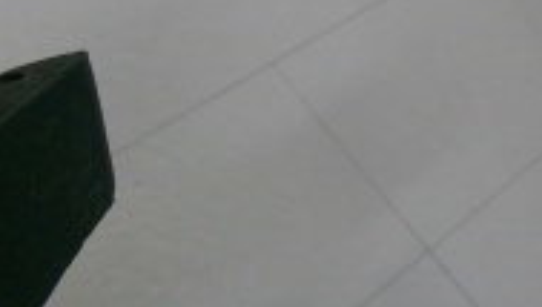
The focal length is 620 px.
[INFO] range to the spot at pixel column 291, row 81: 23.8 cm
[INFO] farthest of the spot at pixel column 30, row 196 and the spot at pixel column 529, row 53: The spot at pixel column 529, row 53
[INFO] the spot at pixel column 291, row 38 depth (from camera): 24.6 cm
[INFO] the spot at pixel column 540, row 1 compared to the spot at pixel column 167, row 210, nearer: The spot at pixel column 167, row 210
